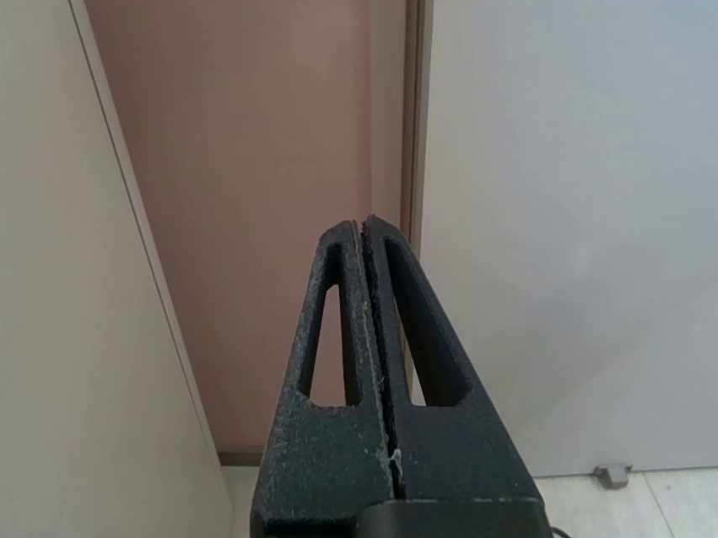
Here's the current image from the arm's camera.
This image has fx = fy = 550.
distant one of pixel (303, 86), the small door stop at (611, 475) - the small door stop at (611, 475)
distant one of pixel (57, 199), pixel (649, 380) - pixel (649, 380)
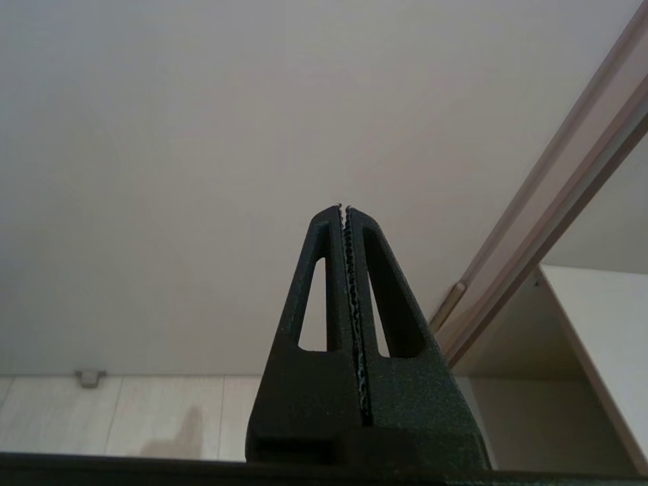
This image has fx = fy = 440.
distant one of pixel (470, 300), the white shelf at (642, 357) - pixel (470, 300)
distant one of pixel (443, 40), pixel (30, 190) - pixel (30, 190)
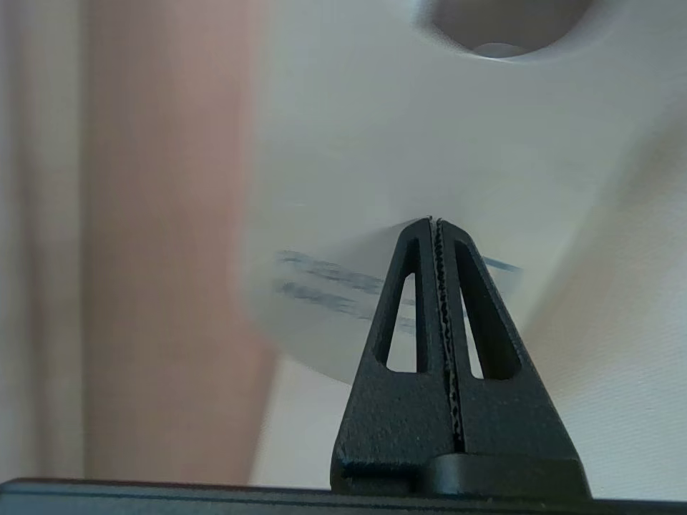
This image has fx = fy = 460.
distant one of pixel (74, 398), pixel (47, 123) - pixel (74, 398)
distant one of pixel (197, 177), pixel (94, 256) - pixel (94, 256)
